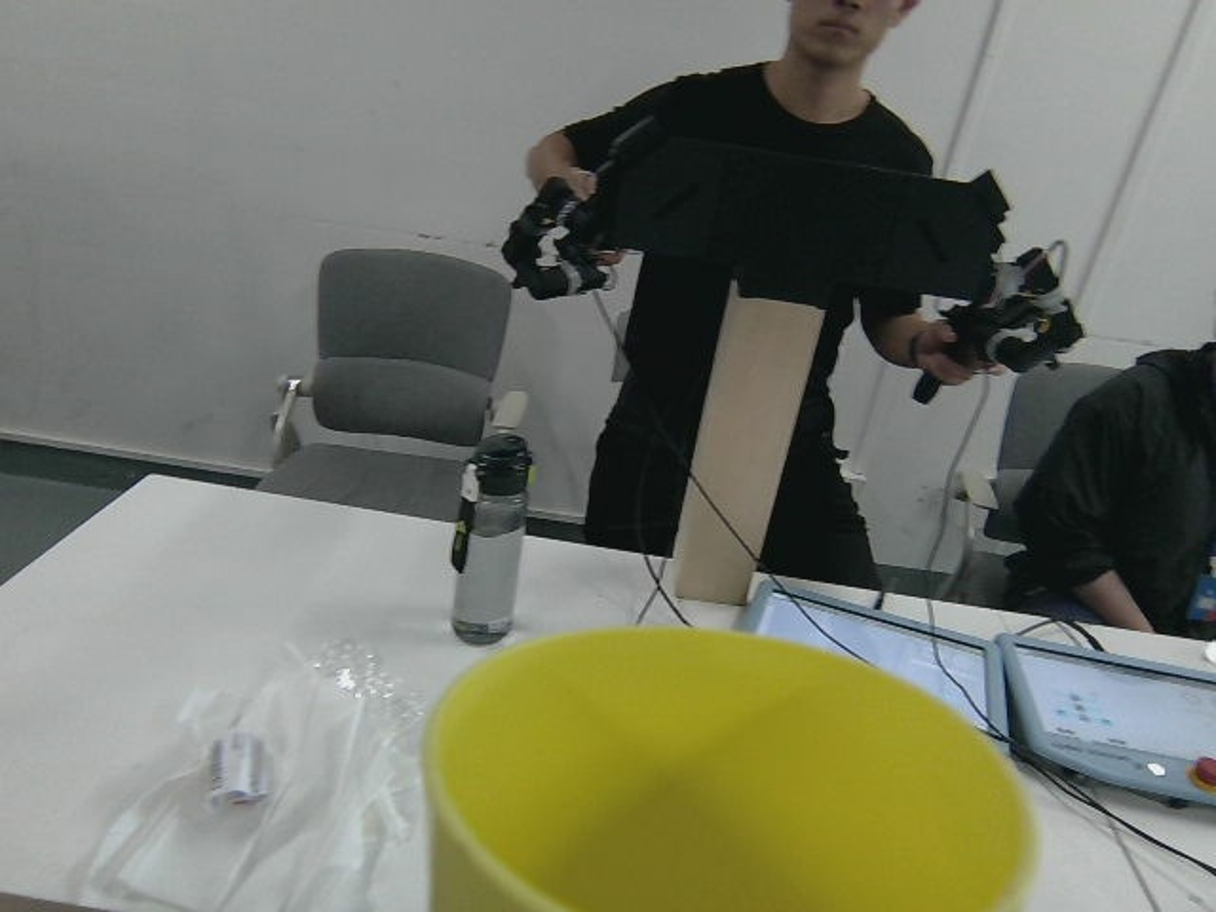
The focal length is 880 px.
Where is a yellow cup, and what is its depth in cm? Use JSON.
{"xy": [622, 770], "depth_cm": 13.6}
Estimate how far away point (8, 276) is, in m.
2.235
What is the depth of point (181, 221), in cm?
216.6
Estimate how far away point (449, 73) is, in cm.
200.6
